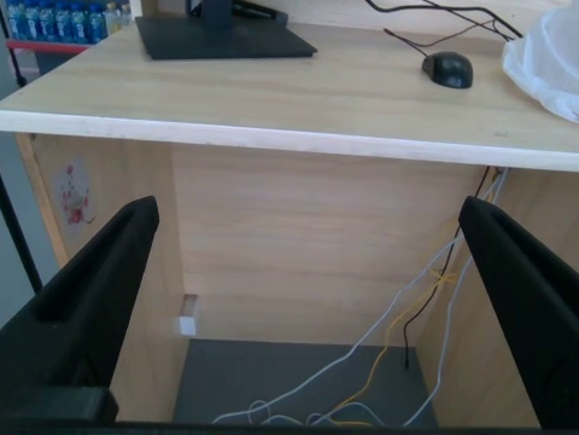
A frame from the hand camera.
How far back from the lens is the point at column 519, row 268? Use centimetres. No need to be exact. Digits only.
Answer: 10
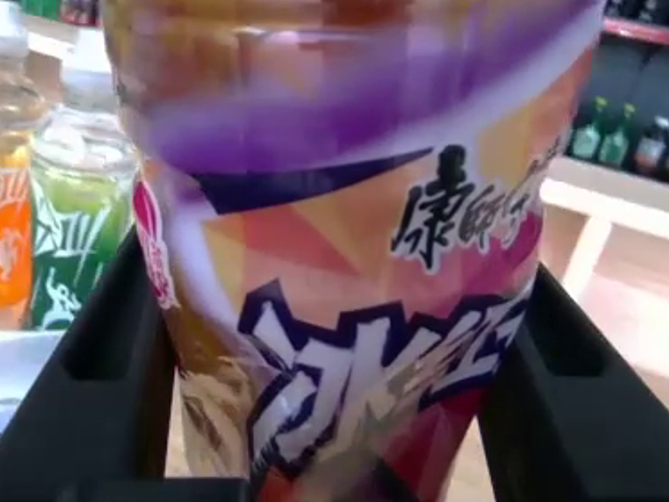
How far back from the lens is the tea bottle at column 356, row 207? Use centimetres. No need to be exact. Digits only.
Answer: 6
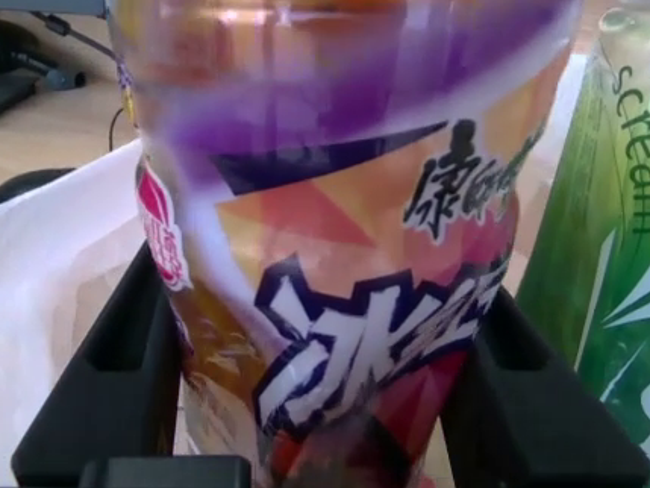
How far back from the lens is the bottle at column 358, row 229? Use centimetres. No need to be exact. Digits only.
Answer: 6
